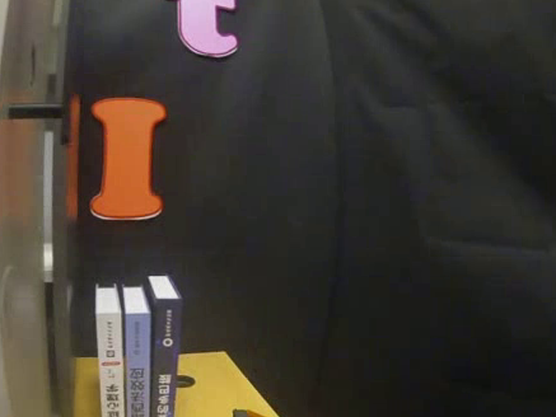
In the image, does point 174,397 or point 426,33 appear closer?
point 174,397

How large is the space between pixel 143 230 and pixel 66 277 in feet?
1.652

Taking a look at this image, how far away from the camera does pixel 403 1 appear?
1013 mm

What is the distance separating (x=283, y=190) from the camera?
1.070m

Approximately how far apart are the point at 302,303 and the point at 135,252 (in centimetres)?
49.4

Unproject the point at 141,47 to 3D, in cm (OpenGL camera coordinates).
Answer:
(-29.5, 45.7, -89.0)

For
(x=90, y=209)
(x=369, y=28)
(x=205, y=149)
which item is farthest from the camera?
(x=369, y=28)

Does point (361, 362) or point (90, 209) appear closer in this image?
point (90, 209)

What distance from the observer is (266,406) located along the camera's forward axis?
2.444 feet

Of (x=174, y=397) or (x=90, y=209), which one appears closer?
(x=174, y=397)

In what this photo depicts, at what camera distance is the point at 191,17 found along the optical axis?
3.133 feet

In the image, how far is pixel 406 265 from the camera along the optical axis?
40.38 inches

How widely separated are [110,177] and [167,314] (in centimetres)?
44.2

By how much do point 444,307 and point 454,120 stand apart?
1.665ft

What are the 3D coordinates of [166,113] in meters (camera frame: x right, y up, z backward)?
(-0.251, 0.260, -0.919)

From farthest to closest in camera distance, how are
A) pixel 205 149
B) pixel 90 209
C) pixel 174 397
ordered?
pixel 205 149 → pixel 90 209 → pixel 174 397

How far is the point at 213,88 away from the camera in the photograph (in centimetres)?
97.9

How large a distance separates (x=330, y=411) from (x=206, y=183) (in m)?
0.843

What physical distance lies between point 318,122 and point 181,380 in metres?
0.831

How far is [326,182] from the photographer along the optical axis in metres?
1.133

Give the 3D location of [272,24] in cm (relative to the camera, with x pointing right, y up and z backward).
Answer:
(3.3, 59.3, -107.0)

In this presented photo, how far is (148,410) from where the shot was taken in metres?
0.548

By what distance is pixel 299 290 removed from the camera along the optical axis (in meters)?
1.103
